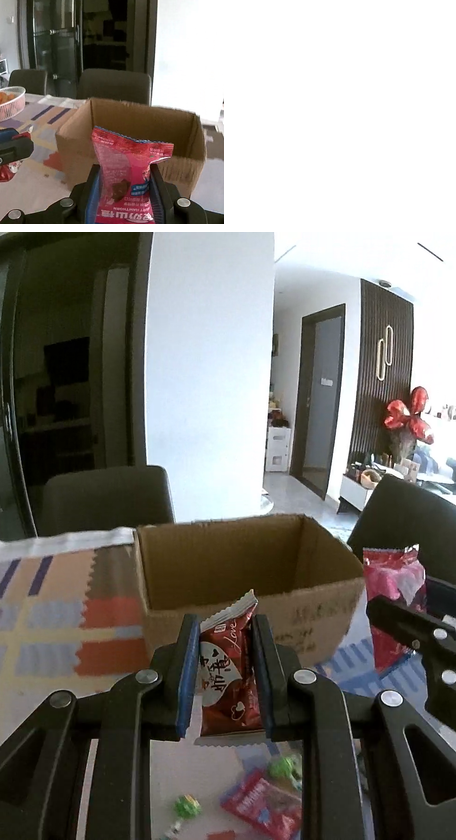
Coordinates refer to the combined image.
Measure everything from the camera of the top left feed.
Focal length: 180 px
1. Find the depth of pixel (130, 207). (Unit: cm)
10.0 centimeters
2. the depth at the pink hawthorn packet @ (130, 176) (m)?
0.102 meters
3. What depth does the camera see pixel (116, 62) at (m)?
1.715 meters
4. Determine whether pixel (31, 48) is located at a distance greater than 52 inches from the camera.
yes
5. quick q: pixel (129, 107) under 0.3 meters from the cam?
no
